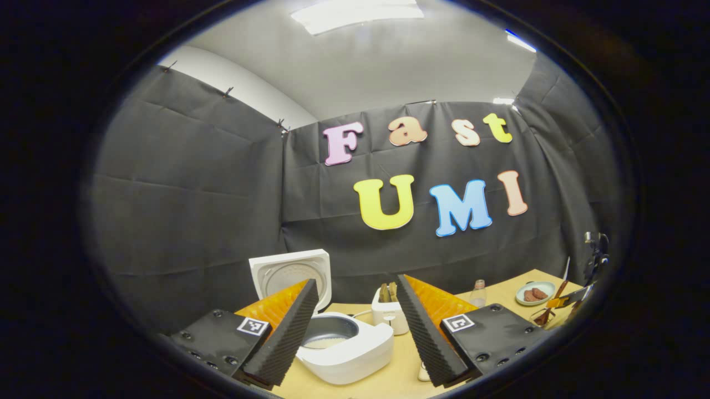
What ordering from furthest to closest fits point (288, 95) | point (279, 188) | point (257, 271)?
point (288, 95)
point (279, 188)
point (257, 271)

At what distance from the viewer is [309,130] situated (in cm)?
130.9

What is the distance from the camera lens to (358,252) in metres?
0.932

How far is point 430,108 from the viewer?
41.88 inches

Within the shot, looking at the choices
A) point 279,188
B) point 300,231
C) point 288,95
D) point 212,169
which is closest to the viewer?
point 212,169

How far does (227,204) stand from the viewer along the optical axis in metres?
0.756

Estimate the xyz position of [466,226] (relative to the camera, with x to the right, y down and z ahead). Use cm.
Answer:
(60.8, 15.6, 81.7)

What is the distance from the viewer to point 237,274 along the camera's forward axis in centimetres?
68.6

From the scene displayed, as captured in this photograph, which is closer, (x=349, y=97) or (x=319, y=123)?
(x=319, y=123)

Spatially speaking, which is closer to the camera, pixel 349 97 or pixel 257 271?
pixel 257 271

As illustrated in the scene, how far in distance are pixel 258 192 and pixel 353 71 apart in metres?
2.489

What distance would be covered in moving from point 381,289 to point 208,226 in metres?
0.847

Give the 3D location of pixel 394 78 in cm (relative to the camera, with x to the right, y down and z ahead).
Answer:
(61.8, -217.2, 207.3)

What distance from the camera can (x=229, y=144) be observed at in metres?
0.807

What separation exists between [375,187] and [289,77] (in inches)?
108.69

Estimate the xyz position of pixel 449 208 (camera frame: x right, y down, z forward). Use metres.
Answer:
(0.518, 0.043, 0.870)

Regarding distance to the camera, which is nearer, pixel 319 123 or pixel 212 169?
pixel 212 169

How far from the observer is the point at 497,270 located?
2.179 ft

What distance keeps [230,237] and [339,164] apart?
0.826 meters

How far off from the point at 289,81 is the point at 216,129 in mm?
2362

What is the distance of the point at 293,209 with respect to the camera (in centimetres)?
112.0

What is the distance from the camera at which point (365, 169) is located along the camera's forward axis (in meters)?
1.061

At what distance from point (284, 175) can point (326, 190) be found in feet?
1.313
